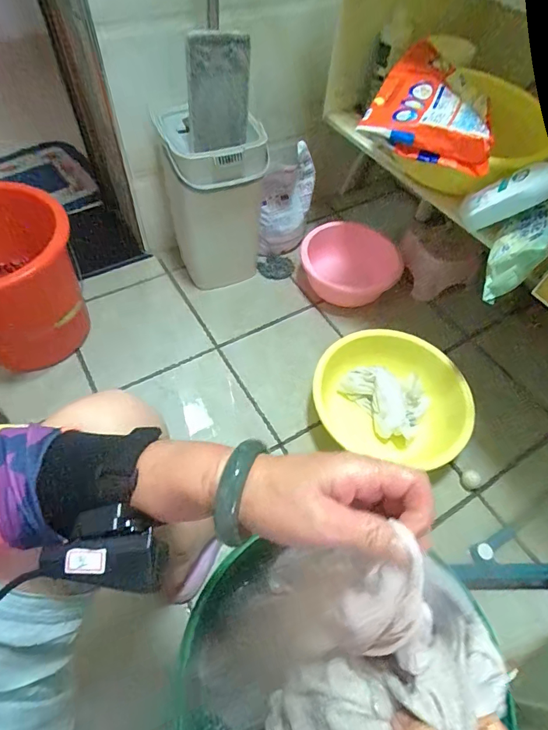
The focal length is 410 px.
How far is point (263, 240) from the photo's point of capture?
111.8 cm

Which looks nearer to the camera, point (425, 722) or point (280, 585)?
point (425, 722)

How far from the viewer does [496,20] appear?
33.19 inches

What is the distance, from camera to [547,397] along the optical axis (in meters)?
1.012

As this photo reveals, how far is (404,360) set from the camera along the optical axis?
0.921 m

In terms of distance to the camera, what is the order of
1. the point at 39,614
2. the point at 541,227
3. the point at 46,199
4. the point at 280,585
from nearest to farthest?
the point at 39,614 → the point at 280,585 → the point at 541,227 → the point at 46,199

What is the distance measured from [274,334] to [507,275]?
561 millimetres

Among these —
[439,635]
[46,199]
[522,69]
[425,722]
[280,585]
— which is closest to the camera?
[425,722]

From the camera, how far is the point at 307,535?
227mm

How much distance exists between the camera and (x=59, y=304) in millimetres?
877

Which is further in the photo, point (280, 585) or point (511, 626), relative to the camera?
point (511, 626)

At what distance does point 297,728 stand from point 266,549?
0.797 ft

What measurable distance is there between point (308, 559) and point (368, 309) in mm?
789

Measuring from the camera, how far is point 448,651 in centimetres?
27.1

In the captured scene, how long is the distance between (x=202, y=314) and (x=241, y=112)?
483 mm

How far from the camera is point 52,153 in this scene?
1.322 m

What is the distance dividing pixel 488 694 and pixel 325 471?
0.614ft

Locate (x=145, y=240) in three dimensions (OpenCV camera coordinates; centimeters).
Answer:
(-38.9, -37.7, 124.1)

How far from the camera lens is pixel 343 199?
139.1 cm

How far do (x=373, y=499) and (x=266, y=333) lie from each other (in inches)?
33.51

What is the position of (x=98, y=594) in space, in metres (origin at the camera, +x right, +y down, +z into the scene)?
(-0.292, 0.383, 0.683)

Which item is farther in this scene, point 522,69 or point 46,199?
point 522,69

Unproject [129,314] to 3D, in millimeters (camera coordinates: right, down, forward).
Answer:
(-376, -133, 1067)
